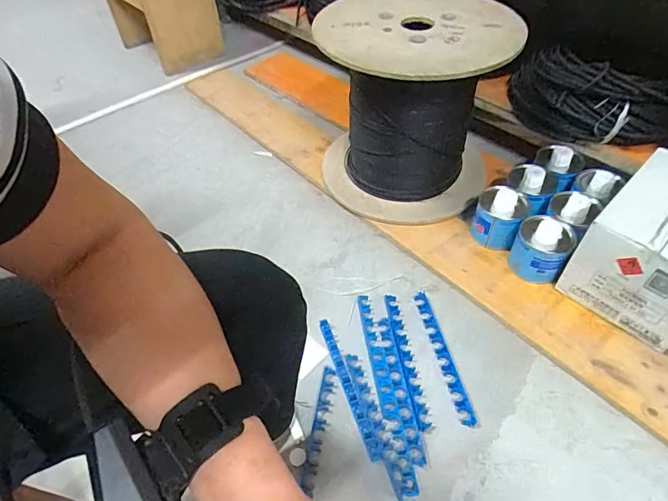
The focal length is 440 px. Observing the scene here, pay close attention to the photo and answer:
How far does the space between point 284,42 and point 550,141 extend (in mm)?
965

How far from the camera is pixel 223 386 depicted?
0.265m

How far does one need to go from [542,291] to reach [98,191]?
0.776 meters

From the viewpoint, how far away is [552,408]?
0.696 meters

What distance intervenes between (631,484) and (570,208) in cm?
47.6

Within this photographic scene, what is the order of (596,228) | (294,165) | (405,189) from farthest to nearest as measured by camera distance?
(294,165) > (405,189) > (596,228)

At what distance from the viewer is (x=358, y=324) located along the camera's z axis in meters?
0.820

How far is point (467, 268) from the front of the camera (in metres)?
0.875

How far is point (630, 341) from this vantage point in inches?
29.23

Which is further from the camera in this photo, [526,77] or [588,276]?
[526,77]

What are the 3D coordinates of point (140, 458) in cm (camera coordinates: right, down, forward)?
(-10.6, 11.5, 24.2)

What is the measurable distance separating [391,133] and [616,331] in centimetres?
54.4

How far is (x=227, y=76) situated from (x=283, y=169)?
52.9 cm

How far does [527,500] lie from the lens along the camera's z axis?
0.611m

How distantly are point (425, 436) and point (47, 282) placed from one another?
22.67 inches

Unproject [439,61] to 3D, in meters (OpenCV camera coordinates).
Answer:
(0.174, -0.309, 0.733)

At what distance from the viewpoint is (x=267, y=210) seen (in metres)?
1.040

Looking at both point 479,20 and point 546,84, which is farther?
point 546,84

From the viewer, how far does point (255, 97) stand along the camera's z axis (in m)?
1.354

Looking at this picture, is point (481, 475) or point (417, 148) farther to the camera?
point (417, 148)

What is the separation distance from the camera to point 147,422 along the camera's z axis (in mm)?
263

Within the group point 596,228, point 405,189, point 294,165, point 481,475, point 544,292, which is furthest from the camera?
point 294,165

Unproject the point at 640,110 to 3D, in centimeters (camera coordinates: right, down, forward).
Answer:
(61.8, -28.2, 89.2)
